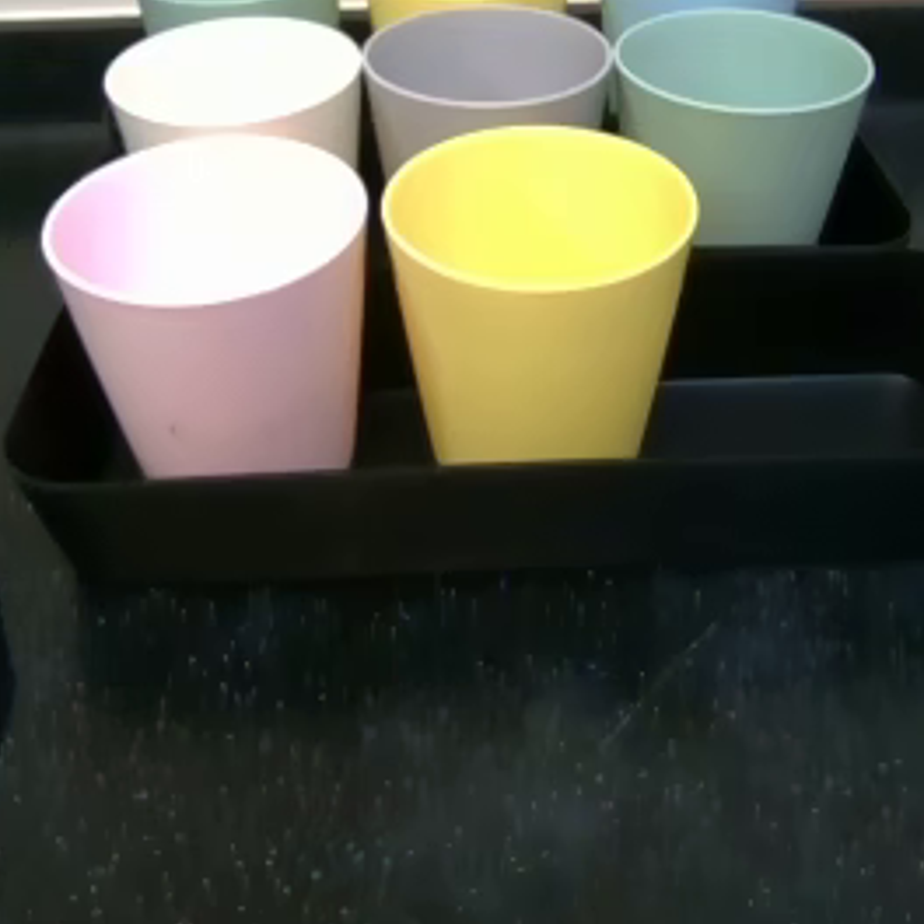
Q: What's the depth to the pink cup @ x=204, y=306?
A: approximately 9 inches
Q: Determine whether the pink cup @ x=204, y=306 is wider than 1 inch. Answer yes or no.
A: yes
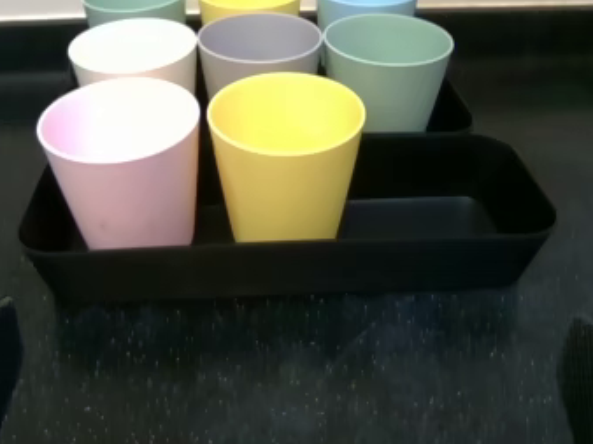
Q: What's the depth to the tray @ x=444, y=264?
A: approximately 11 inches
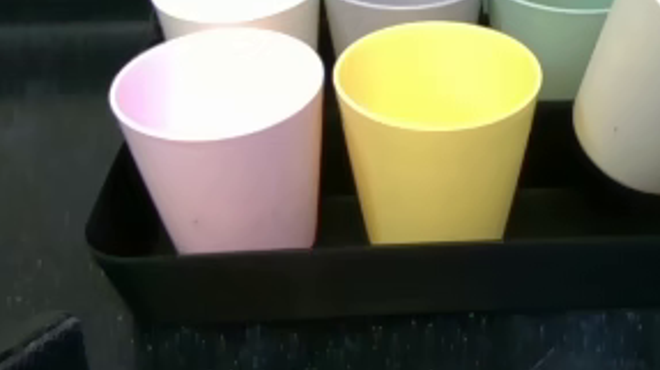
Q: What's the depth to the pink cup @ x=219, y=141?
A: approximately 9 inches
